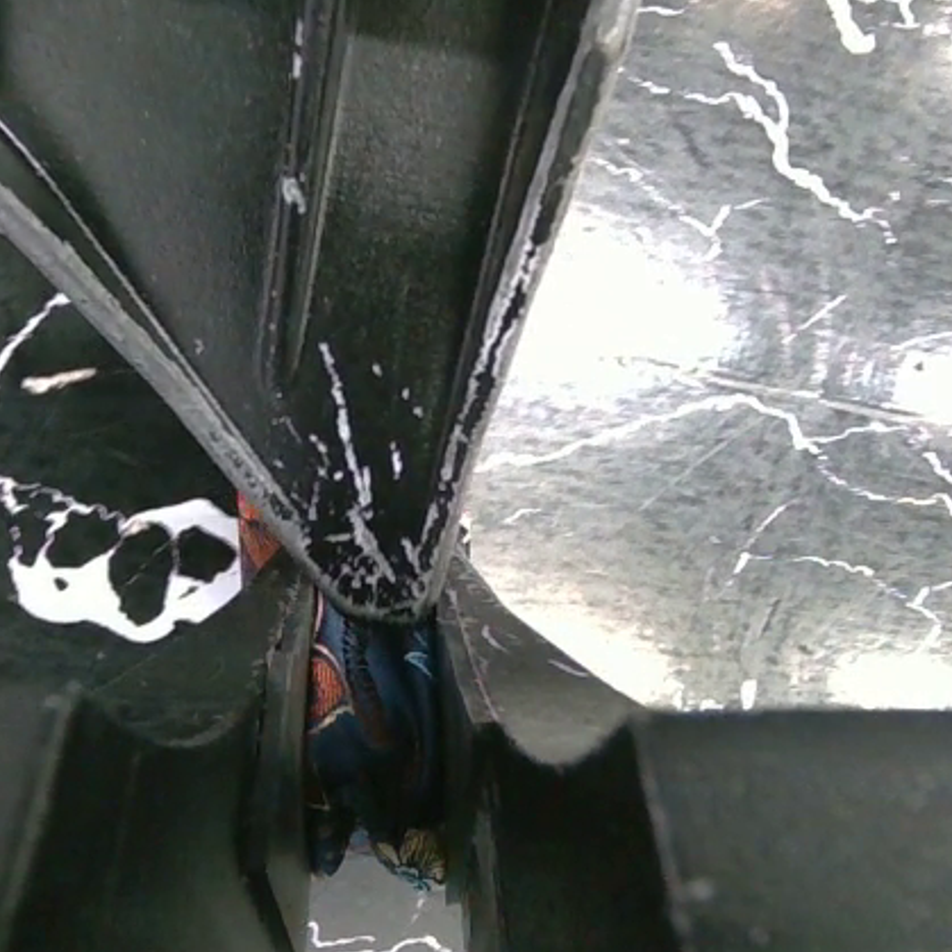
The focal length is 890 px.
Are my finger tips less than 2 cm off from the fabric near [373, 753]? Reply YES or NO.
NO.

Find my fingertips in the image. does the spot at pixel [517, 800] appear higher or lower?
Lower.

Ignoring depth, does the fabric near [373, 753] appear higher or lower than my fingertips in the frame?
Lower.

